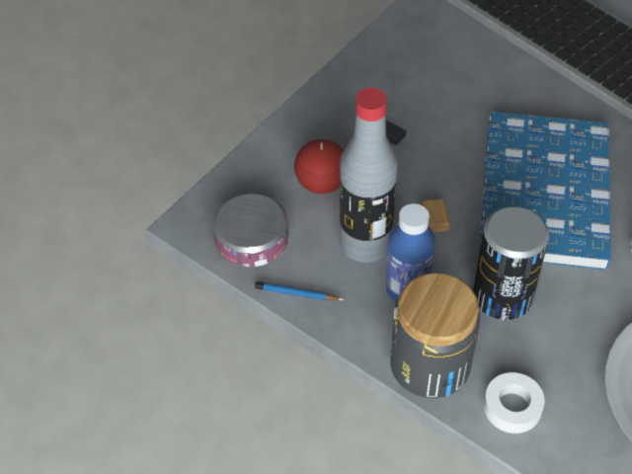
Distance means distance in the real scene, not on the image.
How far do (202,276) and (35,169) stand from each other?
1.120 m

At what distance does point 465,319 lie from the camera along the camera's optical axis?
3.441 feet

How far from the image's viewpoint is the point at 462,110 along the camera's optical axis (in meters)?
1.376

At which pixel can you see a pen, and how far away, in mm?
(294,291), 1201 mm

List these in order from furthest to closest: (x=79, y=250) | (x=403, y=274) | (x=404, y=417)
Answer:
(x=79, y=250) > (x=404, y=417) > (x=403, y=274)

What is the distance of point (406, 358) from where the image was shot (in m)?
1.082

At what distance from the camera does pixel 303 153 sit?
1262 millimetres

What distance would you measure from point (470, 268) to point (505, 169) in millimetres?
140

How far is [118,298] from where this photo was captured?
2053 millimetres

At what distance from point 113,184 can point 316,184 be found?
1.053 m

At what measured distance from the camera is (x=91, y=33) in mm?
2503

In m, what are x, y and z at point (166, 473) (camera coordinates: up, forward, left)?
(-0.398, 1.835, 0.252)

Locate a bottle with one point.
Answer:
(409,249)

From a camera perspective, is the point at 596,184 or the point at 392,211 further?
the point at 596,184

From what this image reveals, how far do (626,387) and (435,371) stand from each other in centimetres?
20.4

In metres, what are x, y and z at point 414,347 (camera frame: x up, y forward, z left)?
(-0.106, 1.055, -0.095)

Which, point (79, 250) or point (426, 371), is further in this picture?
point (79, 250)

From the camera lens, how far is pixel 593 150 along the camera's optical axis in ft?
4.283

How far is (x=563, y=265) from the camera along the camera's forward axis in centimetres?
122.6
